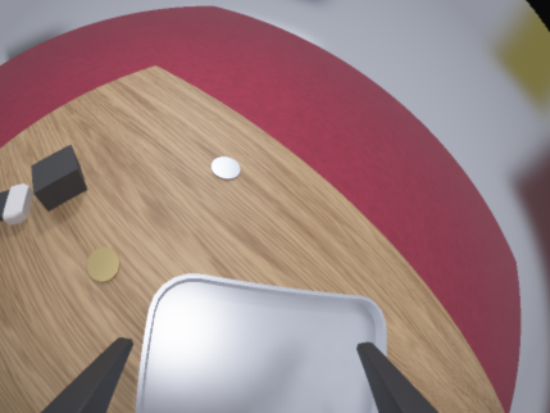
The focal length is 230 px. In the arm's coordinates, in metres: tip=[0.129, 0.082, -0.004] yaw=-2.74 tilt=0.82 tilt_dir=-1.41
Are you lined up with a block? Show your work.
Block: pixel (58, 178)
Spot straight below the gripper: (233, 350)
Offset right in the picture ≈ -0.111 m
Offset up in the picture ≈ 0.078 m
Picture right, in the arm's axes = (cos(yaw), sin(yaw)) = (cos(-2.74), sin(-2.74)) = (-0.920, -0.391)
Picture up, in the arm's axes = (-sin(yaw), cos(yaw)) = (0.391, -0.920)
Move = offset right × picture right + offset up × picture up = -0.111 × (-0.920, -0.391) + 0.078 × (0.391, -0.920) = (0.133, -0.028) m
New position = tip + move = (0.129, 0.082) + (0.133, -0.028) = (0.262, 0.054) m
Length of the move = √(0.133² + (-0.028)²) = 0.136 m
Lined up (within 0.02 m)? 0.136 ≥ 0.02, so no
